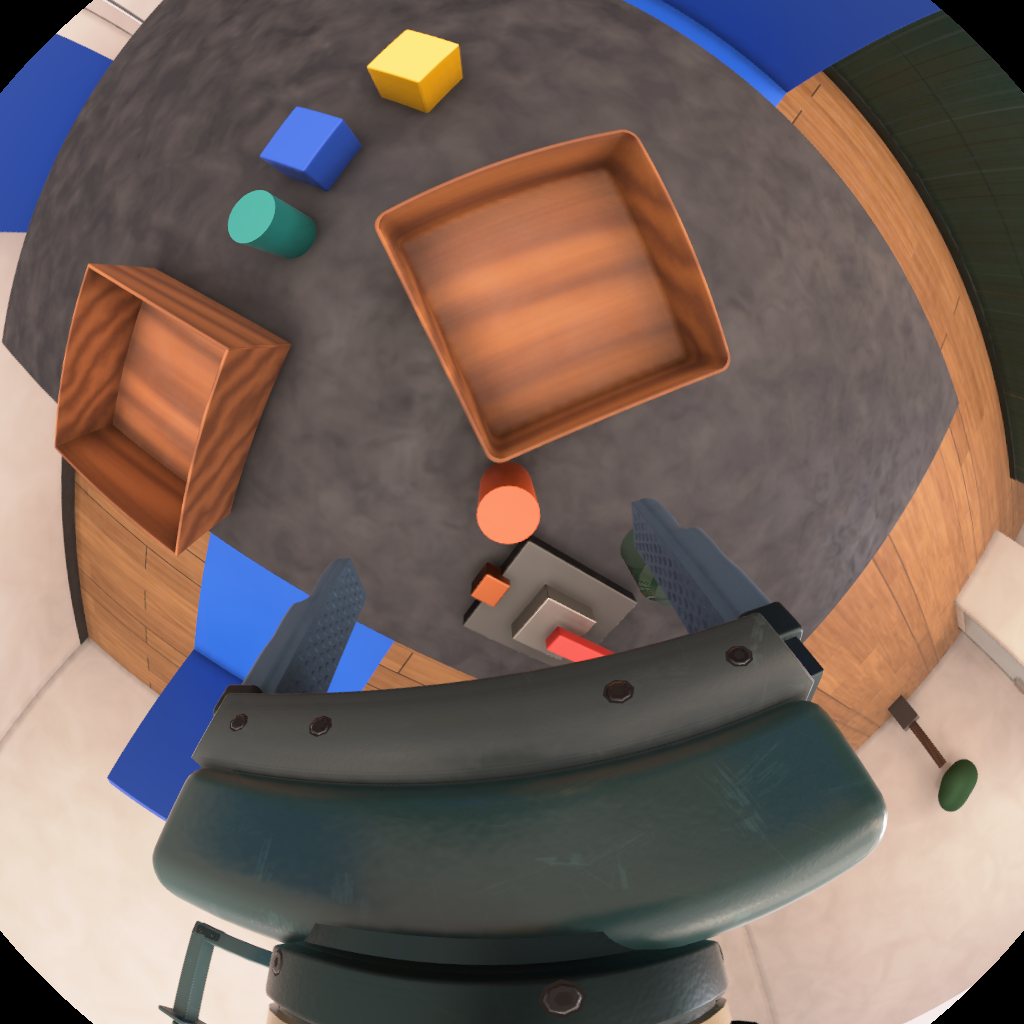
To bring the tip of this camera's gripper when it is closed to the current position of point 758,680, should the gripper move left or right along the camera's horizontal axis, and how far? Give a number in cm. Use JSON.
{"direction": "right", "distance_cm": 4.5}

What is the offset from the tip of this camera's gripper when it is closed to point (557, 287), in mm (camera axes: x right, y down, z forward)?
(42, -185, 115)

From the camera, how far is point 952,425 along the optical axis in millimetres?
1086

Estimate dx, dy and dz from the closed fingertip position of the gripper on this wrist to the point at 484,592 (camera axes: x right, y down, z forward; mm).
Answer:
(-16, 54, 186)

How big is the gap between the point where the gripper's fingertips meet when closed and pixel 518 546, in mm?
193

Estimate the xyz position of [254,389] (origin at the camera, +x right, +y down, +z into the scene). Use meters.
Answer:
(-0.199, -0.095, 0.254)

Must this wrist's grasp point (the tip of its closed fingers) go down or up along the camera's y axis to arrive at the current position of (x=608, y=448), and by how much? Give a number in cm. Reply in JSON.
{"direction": "up", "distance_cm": 6.9}

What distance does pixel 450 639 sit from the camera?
1.299ft

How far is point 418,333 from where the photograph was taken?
28.0 cm

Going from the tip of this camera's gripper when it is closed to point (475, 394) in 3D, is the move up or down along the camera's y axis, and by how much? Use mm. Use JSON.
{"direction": "up", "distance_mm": 106}

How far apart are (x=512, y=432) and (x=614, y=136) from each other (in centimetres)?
23.4

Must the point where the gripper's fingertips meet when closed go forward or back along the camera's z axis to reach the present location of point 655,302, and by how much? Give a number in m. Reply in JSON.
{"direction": "forward", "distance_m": 0.120}

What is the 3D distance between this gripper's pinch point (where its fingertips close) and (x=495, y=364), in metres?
0.19

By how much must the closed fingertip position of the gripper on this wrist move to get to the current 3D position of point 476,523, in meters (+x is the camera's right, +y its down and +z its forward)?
(-0.023, -0.006, 0.193)

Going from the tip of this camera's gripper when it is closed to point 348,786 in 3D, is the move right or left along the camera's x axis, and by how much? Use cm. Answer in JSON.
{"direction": "left", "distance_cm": 1.6}

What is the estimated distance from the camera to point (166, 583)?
1.23 m

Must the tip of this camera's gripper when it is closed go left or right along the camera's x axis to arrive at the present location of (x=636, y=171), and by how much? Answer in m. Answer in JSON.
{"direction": "right", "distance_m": 0.093}

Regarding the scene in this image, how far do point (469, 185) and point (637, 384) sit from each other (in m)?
0.18

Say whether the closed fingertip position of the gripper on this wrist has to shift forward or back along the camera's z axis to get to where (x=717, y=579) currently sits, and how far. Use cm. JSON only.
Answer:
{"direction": "back", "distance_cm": 6.1}

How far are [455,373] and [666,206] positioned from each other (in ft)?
0.60
